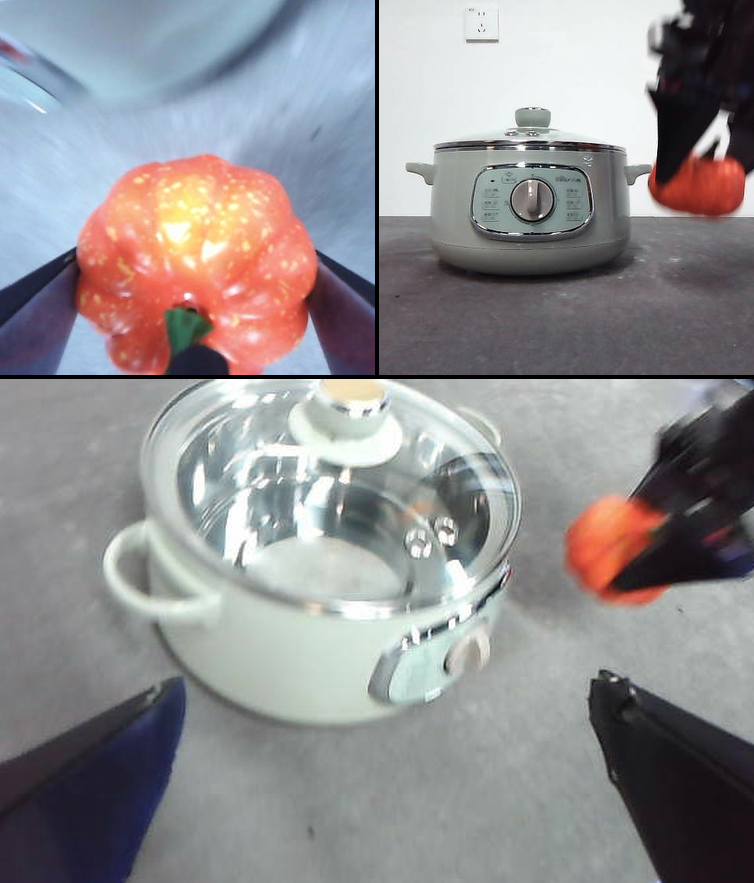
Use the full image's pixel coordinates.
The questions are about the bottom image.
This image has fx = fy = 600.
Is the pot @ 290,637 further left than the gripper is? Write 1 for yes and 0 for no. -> 1
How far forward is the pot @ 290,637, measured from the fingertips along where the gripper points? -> Around 17.4 centimetres to go.
